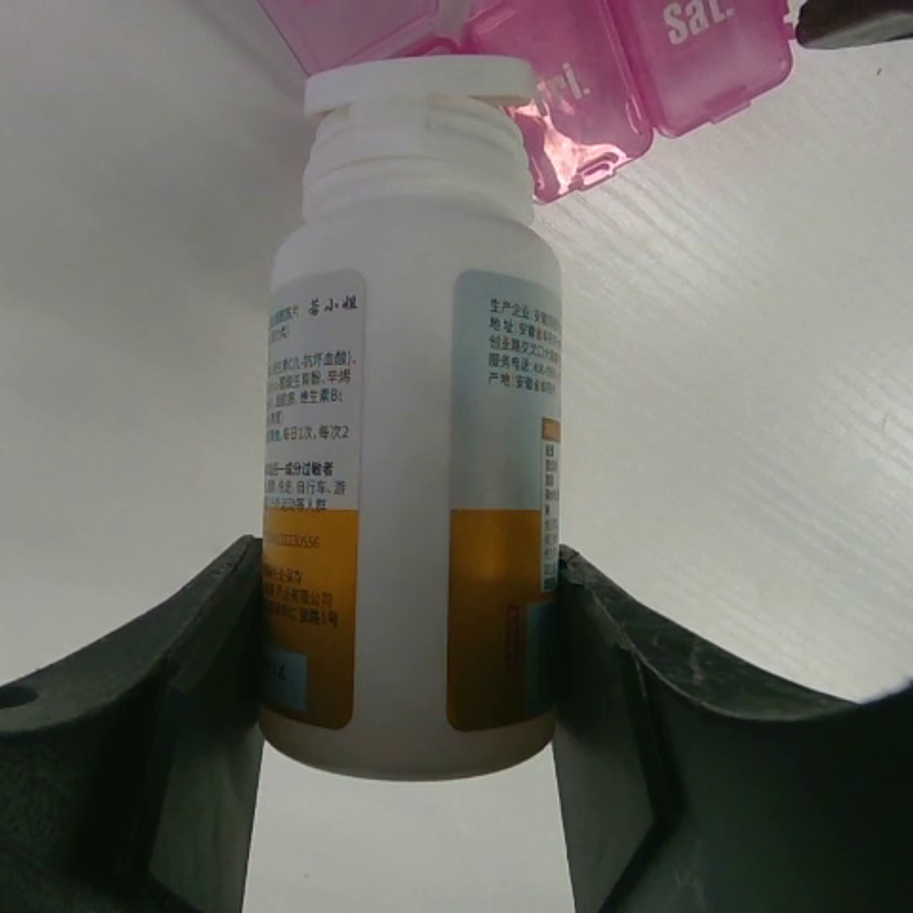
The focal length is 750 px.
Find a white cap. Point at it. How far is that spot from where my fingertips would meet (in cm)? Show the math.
Where the fingertips would meet: at (407, 552), depth ≈ 14.9 cm
White cap: at (495, 80), depth ≈ 11.3 cm
Forward = object depth - fingertip depth = 11.3 - 14.9 = -3.6 cm
Right of the fingertips ≈ 1.4 cm
Down from the fingertips ≈ -7.6 cm
Distance = sqrt(forward^2 + right^2 + down^2) = sqrt((-3.6)^2 + 1.4^2 + (-7.6)^2) = 8.5 cm
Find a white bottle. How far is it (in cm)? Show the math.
Pixel: (415, 371)
Edges: (405, 779), (421, 60)
Size in pixels = sqrt((421 - 405)^2 + (779 - 60)^2) = 719 px
Real size ≈ 10.5 cm
Depth = focal length * real size / size in pixels = 750 * 10.5 / 719 = 11.0 cm
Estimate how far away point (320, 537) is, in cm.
10.8
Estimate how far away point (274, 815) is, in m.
0.29
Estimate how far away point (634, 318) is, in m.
0.19
